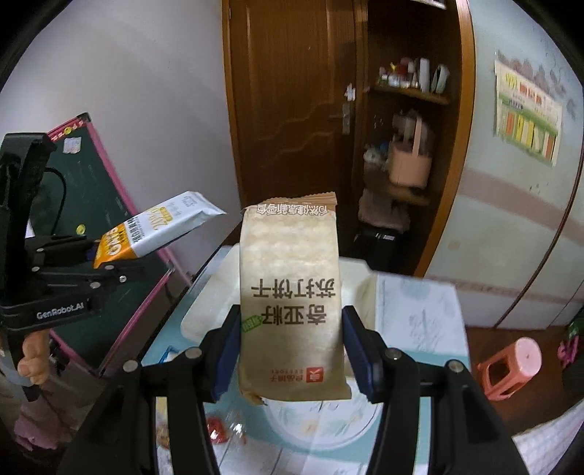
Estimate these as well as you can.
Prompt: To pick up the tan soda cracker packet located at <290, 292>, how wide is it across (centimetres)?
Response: around 5.3 centimetres

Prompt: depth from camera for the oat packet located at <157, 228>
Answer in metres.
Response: around 0.146 metres

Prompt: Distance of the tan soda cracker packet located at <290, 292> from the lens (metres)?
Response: around 0.114 metres

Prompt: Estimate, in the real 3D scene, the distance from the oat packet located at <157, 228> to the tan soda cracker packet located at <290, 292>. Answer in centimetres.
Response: around 11.3 centimetres

